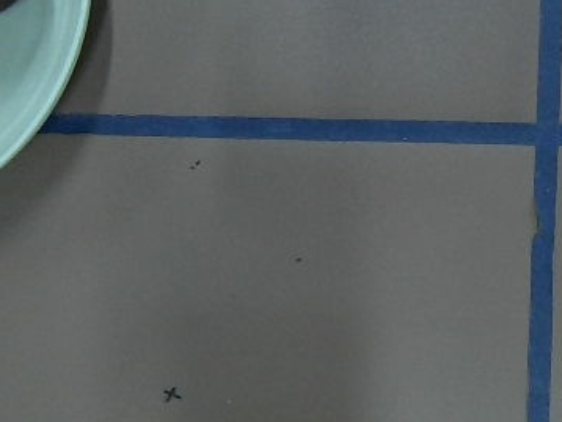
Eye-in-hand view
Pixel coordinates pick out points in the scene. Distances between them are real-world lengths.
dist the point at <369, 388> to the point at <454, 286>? about 2.4 in
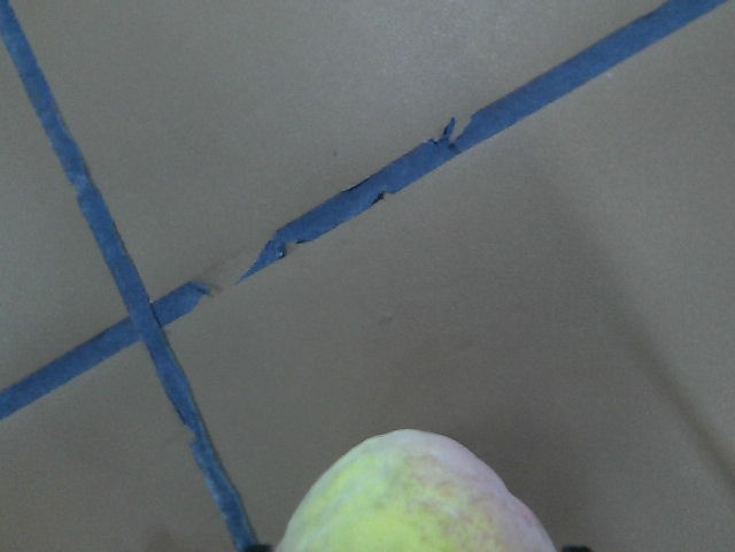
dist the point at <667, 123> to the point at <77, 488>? about 9.6 in
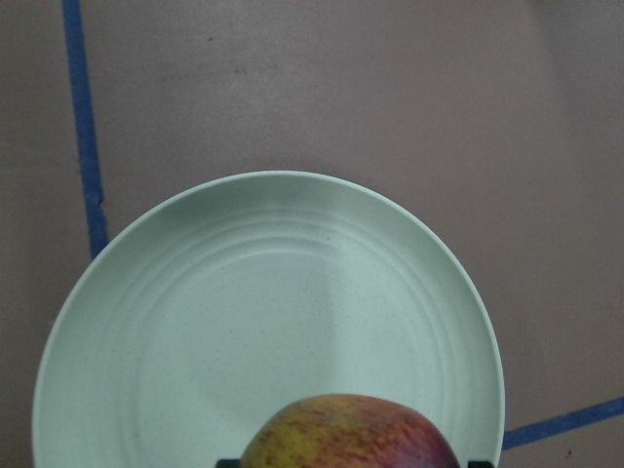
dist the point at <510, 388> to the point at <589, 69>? about 8.6 in
